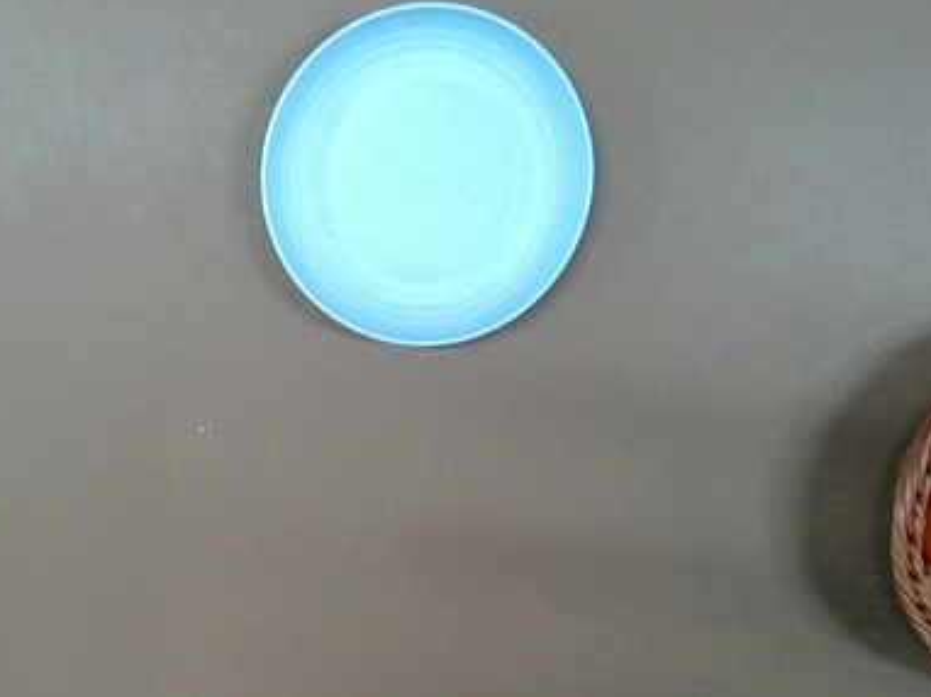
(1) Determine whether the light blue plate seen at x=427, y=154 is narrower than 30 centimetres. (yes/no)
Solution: yes
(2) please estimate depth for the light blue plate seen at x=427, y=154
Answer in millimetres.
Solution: 580 millimetres
